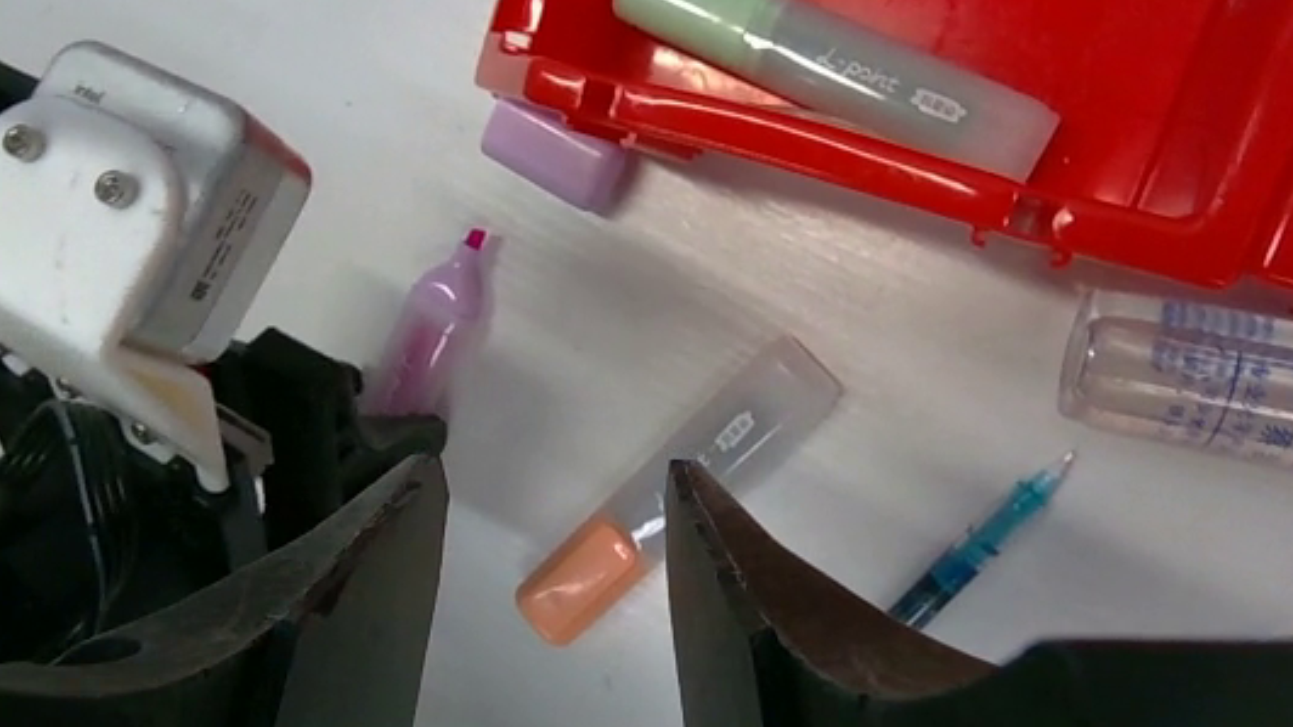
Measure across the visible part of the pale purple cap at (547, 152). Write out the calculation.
Real size ≈ 4.3 cm
Endpoints: (486, 124), (621, 187)
Apparent size = sqrt((621 - 486)^2 + (187 - 124)^2) = 149 px
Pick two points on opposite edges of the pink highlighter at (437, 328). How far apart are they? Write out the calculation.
Real size ≈ 2.5 cm
Endpoints: (402, 311), (472, 345)
Apparent size = sqrt((472 - 402)^2 + (345 - 311)^2) = 78 px
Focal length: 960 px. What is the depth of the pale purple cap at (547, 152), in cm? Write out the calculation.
Depth = focal length * real size / apparent size = 960 * 4.3 / 149 = 27.7 cm
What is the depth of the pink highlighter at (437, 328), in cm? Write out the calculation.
Depth = focal length * real size / apparent size = 960 * 2.5 / 78 = 30.8 cm
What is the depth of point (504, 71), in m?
0.234
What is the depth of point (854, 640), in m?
0.079
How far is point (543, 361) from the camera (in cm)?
29.4
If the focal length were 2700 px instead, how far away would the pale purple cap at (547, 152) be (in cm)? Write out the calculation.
Depth = focal length * real size / apparent size = 2700 * 4.3 / 149 = 77.9 cm
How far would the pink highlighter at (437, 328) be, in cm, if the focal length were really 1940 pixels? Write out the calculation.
Depth = focal length * real size / apparent size = 1940 * 2.5 / 78 = 62.2 cm
